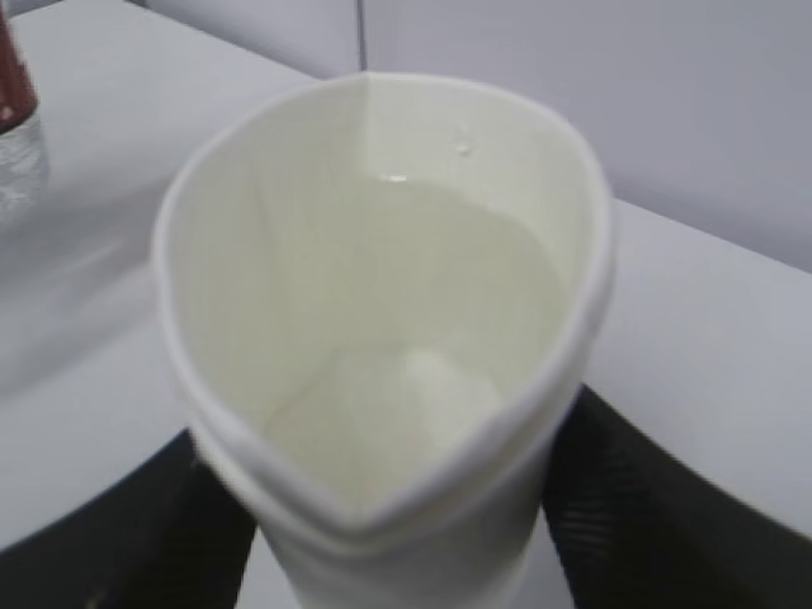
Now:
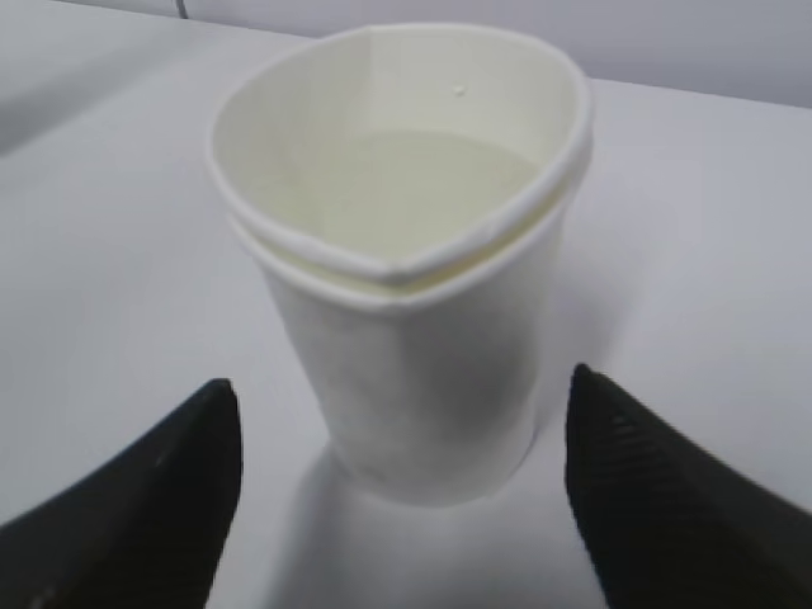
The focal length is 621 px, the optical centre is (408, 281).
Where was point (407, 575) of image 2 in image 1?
out of view
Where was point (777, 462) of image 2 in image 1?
out of view
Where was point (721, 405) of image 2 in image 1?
out of view
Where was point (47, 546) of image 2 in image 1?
on the gripper
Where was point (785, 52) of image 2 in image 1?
out of view
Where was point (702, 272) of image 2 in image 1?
out of view
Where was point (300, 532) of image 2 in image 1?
out of view
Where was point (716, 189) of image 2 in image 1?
out of view
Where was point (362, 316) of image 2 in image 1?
moved
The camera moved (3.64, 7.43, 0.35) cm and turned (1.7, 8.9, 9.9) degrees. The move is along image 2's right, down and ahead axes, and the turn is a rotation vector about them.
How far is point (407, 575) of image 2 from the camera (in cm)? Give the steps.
In image 1: out of view, so can't triangulate
Estimated depth ~ 13.9 cm
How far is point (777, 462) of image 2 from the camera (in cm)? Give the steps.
In image 1: out of view, so can't triangulate
Estimated depth ~ 15.1 cm
